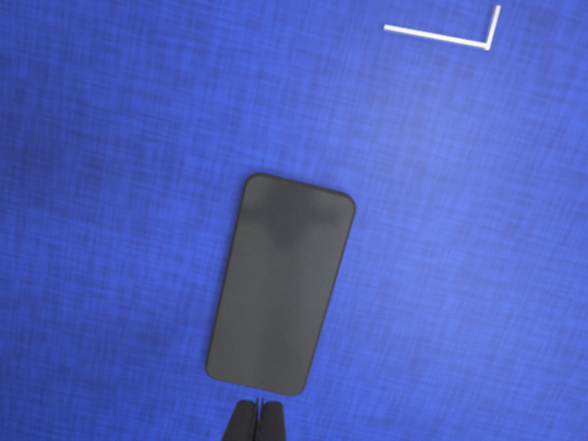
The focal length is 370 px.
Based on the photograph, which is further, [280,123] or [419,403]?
[419,403]

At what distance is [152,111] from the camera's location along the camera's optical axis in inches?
8.62

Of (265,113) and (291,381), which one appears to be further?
(291,381)

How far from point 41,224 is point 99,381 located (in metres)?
0.114

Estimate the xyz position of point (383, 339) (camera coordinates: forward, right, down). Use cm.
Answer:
(25.0, 6.0, 7.9)

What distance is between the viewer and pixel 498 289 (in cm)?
24.1

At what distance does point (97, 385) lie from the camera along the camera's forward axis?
0.260m

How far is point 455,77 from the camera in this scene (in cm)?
21.3

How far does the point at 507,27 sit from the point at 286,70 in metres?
0.124

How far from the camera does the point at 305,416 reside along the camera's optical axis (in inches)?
10.39

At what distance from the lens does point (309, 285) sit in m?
0.233

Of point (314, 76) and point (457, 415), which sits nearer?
point (314, 76)

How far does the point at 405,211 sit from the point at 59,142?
213 millimetres

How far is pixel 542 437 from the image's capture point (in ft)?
0.871

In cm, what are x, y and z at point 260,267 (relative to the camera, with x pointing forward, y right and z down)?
(23.1, -2.1, 2.9)

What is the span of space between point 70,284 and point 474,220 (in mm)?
261

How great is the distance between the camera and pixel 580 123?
0.218 meters
